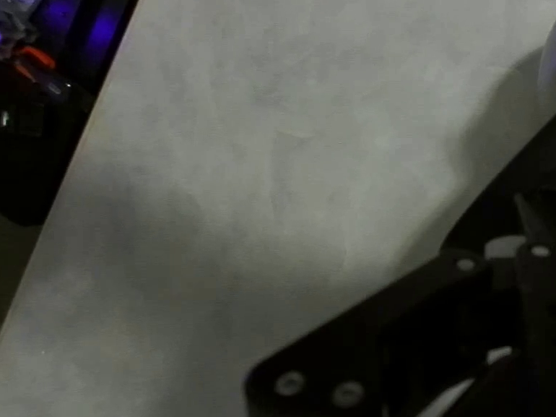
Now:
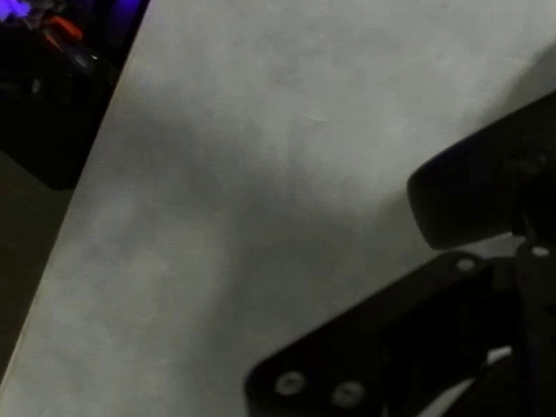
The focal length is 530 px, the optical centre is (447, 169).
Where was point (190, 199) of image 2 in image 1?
[169, 226]
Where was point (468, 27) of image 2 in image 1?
[450, 39]
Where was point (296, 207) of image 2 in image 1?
[281, 227]
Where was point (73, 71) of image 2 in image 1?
[45, 100]
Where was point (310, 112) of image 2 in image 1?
[294, 129]
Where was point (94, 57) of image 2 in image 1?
[68, 84]
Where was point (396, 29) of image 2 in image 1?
[379, 44]
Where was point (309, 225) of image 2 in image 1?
[295, 244]
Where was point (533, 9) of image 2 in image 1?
[512, 18]
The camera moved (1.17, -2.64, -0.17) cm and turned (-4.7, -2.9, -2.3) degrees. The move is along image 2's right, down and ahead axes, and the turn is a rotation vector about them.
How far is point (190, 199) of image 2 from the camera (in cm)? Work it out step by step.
Same point in image 1: (169, 226)
Lens distortion: small
Corrected for the turn = (169, 226) rotated by (4.7, 2.9, 2.3) degrees = (202, 171)
Shift in y = 171 − 199 = -28 px
Pixels from centre = 171 − 169 = 2 px
Depth = (focal length × move down − pixels from centre × move ahead) / shift = (530 × (-2.64) − 2 × (-0.17)) / (-28) = (-1399.2 − (-0.34)) / (-28) = -1398.86 / (-28) = 50.0 cm
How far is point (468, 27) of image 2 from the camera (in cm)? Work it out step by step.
Same point in image 1: (450, 39)
Lens distortion: small
Corrected for the turn = (450, 39) rotated by (4.7, 2.9, 2.3) degrees = (484, -8)
Shift in y = -8 − 27 = -35 px
Pixels from centre = -8 − 169 = -177 px
Depth = (focal length × move down − pixels from centre × move ahead) / shift = (530 × (-2.64) − (-177) × (-0.17)) / (-35) = (-1399.2 − 30.09) / (-35) = -1429.29 / (-35) = 40.8 cm
